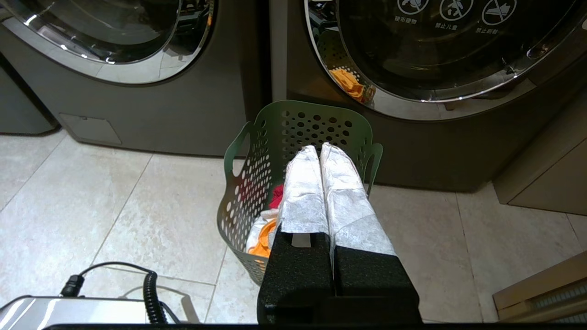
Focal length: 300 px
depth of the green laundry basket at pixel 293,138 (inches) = 32
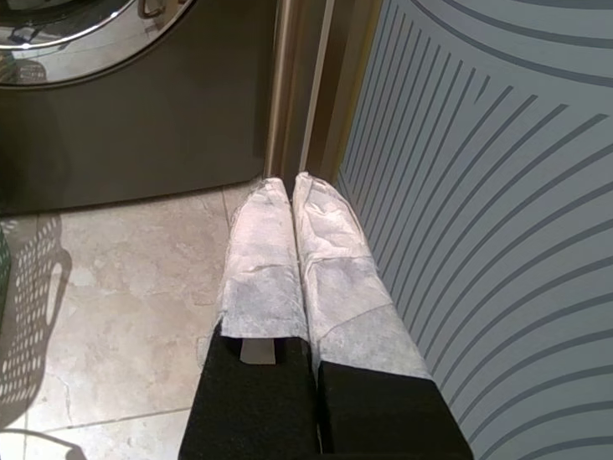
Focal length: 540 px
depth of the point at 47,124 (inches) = 30
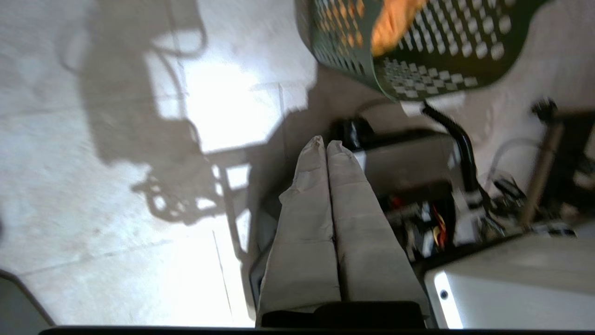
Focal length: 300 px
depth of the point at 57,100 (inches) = 22
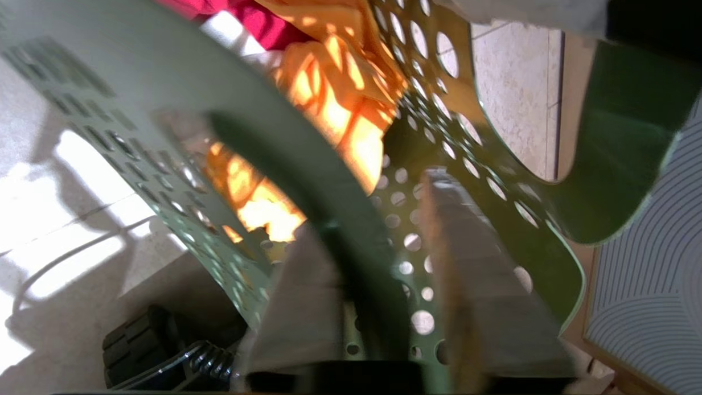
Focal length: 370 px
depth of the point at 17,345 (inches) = 16
